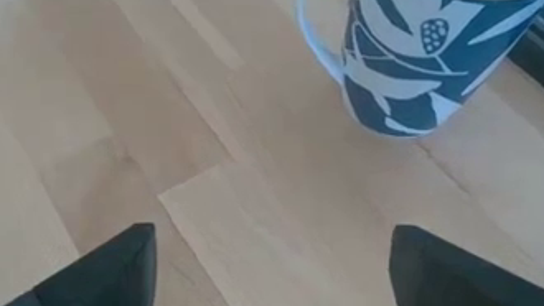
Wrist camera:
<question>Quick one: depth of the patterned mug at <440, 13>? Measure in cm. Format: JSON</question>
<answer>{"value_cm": 22.9}</answer>
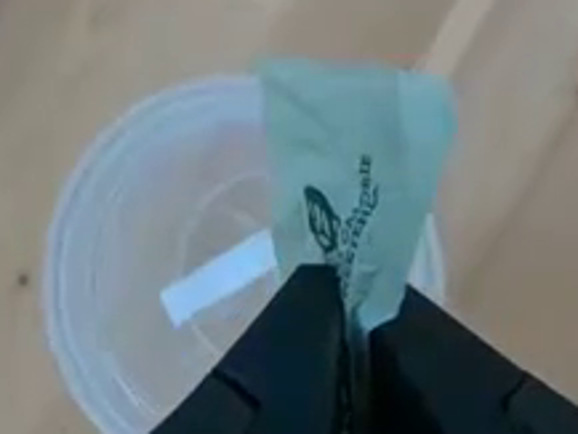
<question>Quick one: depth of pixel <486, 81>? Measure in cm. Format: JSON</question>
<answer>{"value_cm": 26.4}</answer>
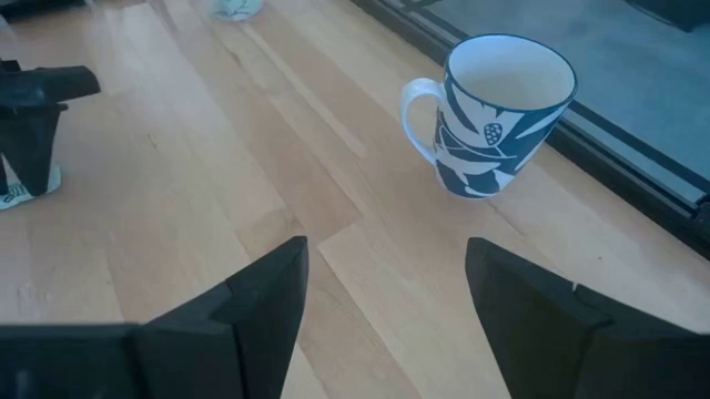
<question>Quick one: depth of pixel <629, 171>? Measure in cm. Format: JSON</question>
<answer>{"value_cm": 31.3}</answer>
